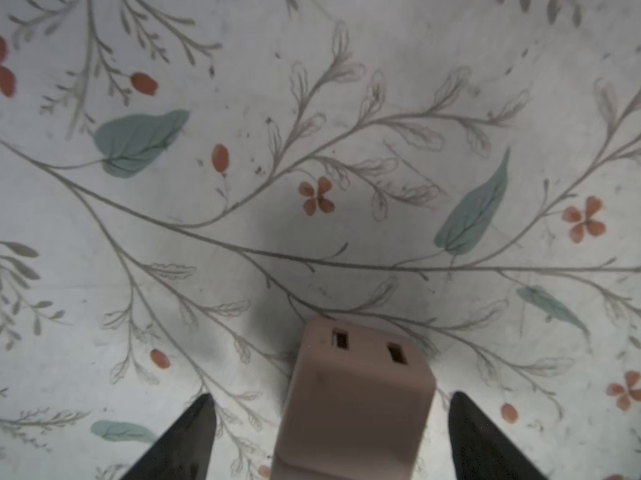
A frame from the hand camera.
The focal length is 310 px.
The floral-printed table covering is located 8.5cm from the end effector's fingertips.
